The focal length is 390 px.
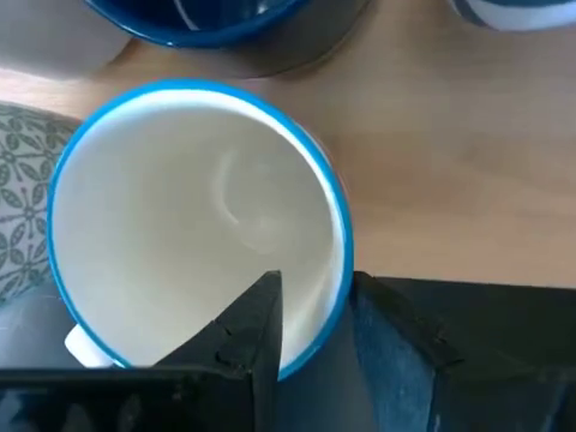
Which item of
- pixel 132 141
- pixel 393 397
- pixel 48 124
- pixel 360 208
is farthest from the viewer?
pixel 360 208

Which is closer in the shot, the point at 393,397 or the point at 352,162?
the point at 393,397

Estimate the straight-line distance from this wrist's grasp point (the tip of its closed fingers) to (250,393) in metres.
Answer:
0.054

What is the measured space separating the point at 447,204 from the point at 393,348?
0.408 feet

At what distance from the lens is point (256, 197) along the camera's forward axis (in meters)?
0.170

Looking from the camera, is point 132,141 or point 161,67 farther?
point 161,67

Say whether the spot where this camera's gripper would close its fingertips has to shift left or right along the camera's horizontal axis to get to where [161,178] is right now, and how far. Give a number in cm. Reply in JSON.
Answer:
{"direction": "left", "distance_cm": 5.2}

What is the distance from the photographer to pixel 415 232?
0.613 feet

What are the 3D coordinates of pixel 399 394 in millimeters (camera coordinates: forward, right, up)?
(74, 21, -34)

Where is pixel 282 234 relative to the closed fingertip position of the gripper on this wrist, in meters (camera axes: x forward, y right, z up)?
(0.063, -0.010, 0.012)

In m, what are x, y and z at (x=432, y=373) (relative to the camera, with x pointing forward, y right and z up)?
(0.061, 0.023, -0.025)

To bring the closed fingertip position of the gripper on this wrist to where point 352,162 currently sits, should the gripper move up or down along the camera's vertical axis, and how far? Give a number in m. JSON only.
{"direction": "up", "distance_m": 0.046}

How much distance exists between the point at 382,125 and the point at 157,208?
0.359ft

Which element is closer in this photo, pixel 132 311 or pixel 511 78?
pixel 132 311

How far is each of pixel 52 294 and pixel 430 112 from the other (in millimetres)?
238

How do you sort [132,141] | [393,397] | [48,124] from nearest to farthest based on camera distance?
[393,397], [132,141], [48,124]

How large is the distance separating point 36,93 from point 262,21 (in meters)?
0.168

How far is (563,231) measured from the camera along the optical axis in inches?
6.97

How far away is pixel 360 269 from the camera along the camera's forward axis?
0.630 ft

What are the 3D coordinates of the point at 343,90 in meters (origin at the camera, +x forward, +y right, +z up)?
(0.185, 0.026, 0.059)

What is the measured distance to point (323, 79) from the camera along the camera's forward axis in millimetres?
186

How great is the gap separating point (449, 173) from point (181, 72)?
0.140 m

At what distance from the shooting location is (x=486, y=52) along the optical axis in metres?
0.175

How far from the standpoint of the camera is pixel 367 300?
3.49 inches

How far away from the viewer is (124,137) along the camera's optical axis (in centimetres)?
11.1

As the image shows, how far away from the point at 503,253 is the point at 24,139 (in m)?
0.205

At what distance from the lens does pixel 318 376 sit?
0.218 m
